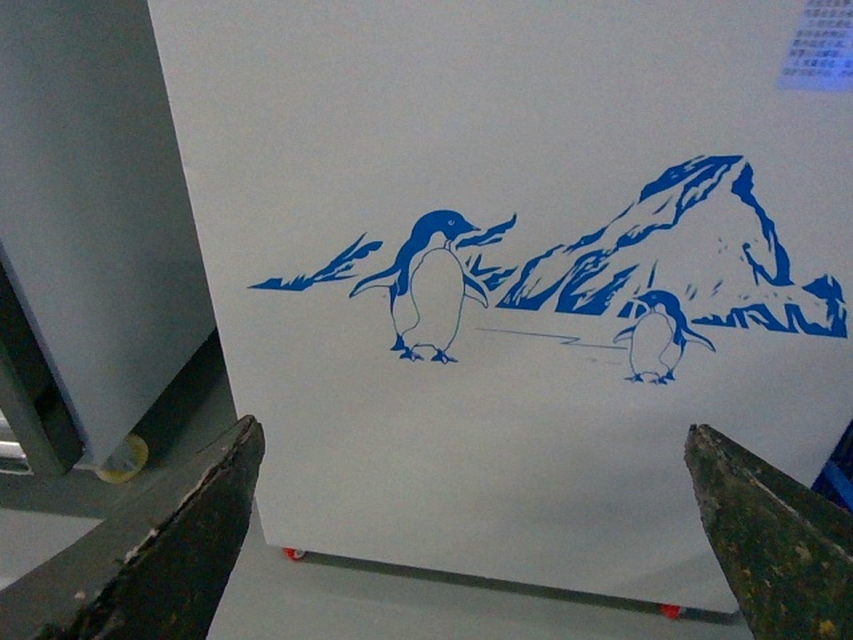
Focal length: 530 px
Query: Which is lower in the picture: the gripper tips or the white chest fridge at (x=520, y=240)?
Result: The gripper tips
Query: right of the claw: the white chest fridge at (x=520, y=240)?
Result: Yes
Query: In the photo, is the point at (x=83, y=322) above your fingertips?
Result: Yes
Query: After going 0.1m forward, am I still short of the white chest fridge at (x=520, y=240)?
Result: Yes
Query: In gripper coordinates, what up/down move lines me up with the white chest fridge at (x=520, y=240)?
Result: 0.054m down
